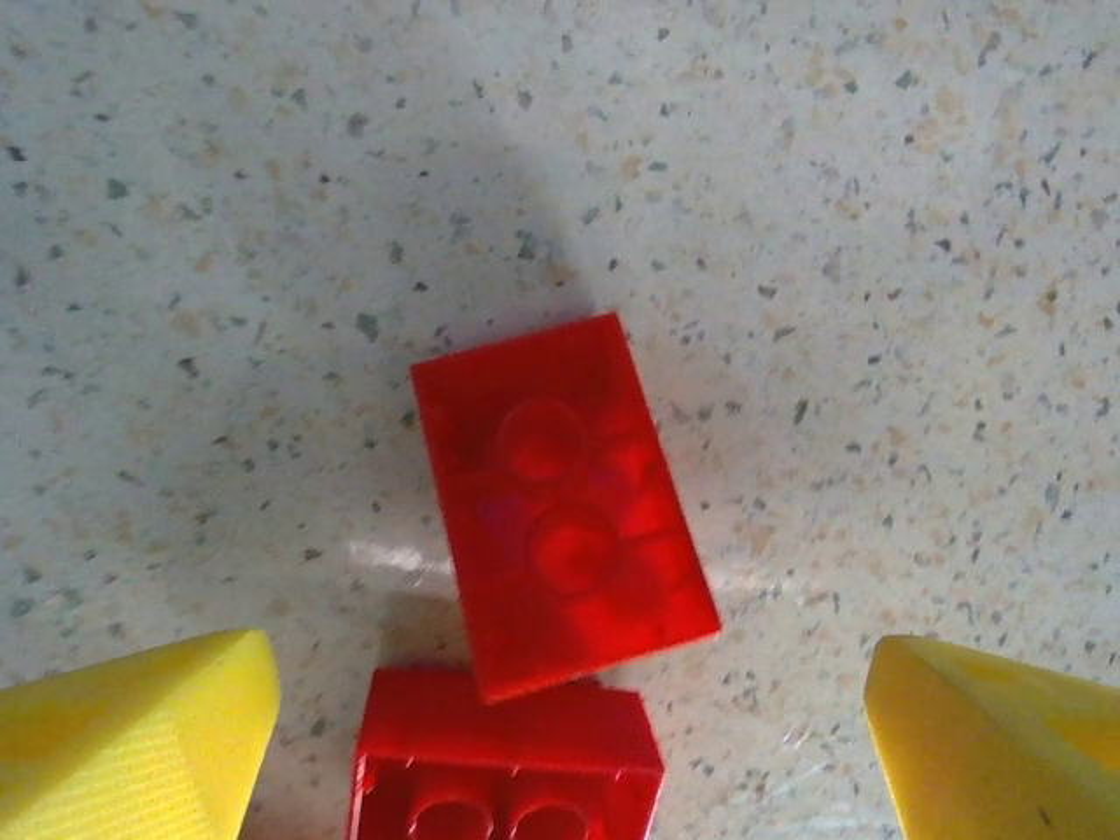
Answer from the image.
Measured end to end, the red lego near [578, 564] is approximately 4.8 centimeters.
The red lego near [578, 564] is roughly 3.1 centimeters across.
